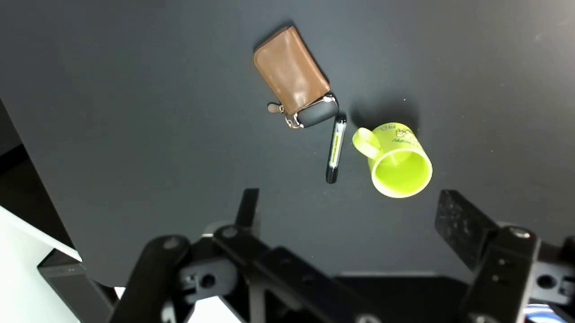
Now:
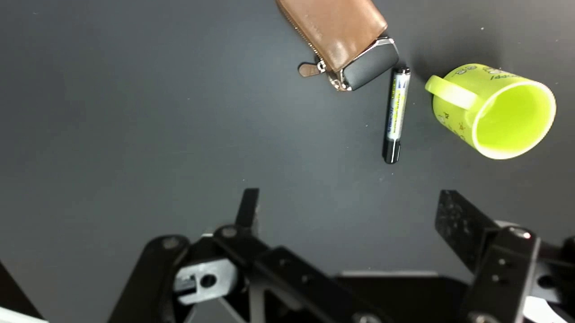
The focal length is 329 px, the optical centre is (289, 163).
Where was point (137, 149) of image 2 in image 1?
[148, 142]
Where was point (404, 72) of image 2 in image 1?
[342, 121]
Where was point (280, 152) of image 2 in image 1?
[249, 161]
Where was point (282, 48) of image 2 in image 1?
[257, 90]
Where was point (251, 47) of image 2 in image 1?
[235, 87]
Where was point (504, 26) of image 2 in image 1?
[421, 100]
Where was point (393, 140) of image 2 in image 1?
[332, 167]
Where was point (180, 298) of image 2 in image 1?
on the gripper
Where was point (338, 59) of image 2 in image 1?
[293, 106]
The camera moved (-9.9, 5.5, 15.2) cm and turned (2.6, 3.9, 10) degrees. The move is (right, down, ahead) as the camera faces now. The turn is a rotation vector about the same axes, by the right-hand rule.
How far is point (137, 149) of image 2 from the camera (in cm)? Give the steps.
In image 1: (148, 142)
Lens distortion: small
Corrected for the turn = (148, 142) rotated by (-2.6, -3.9, -10) degrees = (121, 184)
Parallax in y = 184 - 149 = 35 px
Pixels from centre = 184 - 163 = 21 px
Depth = (focal length * move down - pixels from centre * move ahead) / parallax = (329 * 5.5 - 21 * 15.2) / 35 = (1809.5 - 319.2) / 35 = 1490.3 / 35 = 42.6 cm
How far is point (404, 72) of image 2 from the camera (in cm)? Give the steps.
In image 1: (342, 121)
Lens distortion: small
Corrected for the turn = (342, 121) rotated by (-2.6, -3.9, -10) degrees = (312, 130)
Parallax in x = 312 - 404 = -92 px
Pixels from centre = 312 - 289 = 23 px
Depth = (focal length * move right - pixels from centre * move ahead) / parallax = (329 * (-9.9) - 23 * 15.2) / (-92) = (-3257.1 - 349.6) / (-92) = -3606.7 / (-92) = 39.2 cm
